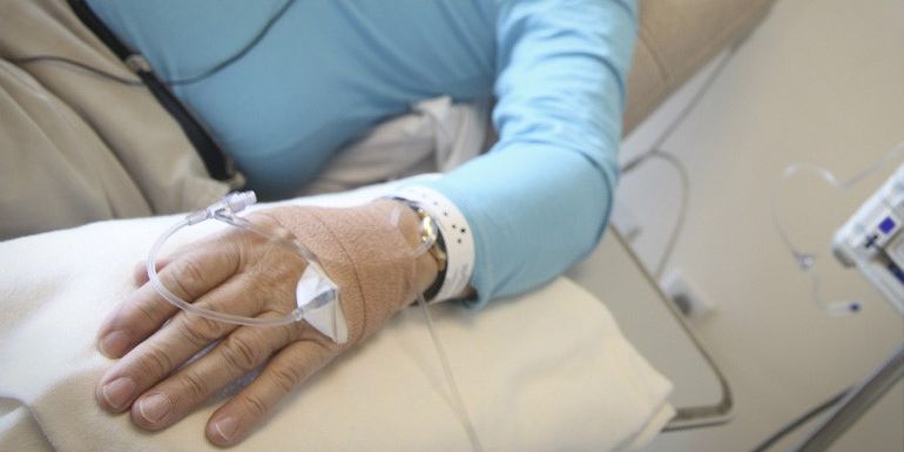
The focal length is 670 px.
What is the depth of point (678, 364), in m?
0.555
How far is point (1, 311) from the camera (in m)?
0.318
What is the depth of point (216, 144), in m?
0.504
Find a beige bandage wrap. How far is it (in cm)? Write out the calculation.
Location: (362, 260)
Edge pixels: (328, 208), (395, 312)
Apparent span = √((395 - 328)² + (312 - 208)²) = 124 px
True span ≈ 6.9 cm
Distance from the camera = focal length · true span / apparent span = 670 · 6.9 / 124 = 37.3 cm
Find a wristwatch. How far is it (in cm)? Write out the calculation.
Location: (433, 249)
Edge pixels: (418, 206), (438, 292)
Apparent span = √((438 - 418)² + (292 - 206)²) = 88 px
True span ≈ 5.4 cm
Distance from the camera = focal length · true span / apparent span = 670 · 5.4 / 88 = 41.1 cm
